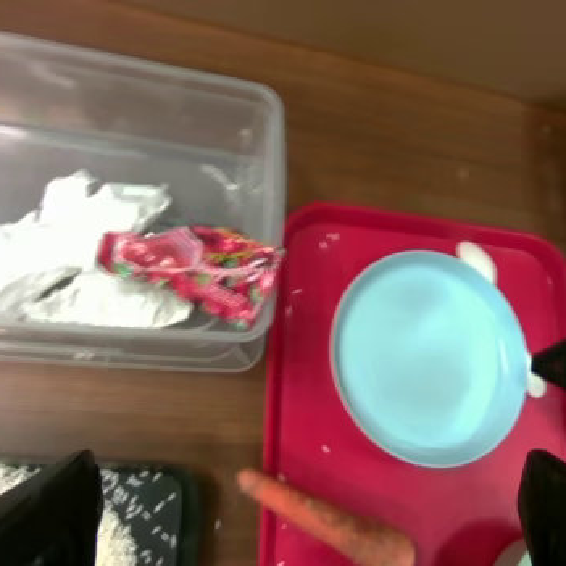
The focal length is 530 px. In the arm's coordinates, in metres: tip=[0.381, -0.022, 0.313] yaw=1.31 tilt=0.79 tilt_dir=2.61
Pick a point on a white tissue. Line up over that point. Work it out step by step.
White tissue: at (41, 258)
Going straight down, the gripper lands at: (202, 455)
Gap right in the picture ≈ -0.120 m
Gap up in the picture ≈ 0.129 m
Picture right, in the arm's axes = (cos(yaw), sin(yaw)) = (cos(1.31), sin(1.31)) = (0.258, 0.966)
Picture up, in the arm's axes = (-sin(yaw), cos(yaw)) = (-0.966, 0.258)
Move = gap right * picture right + gap up * picture up = -0.120 * (0.258, 0.966) + 0.129 * (-0.966, 0.258) = (-0.156, -0.083) m
Goal = tip + move = (0.381, -0.022) + (-0.156, -0.083) = (0.225, -0.105) m
Distance to move = sqrt((-0.156)^2 + (-0.083)^2) = 0.177 m
Lined up already (within 0.02 m)? 0.177 >= 0.02, so no
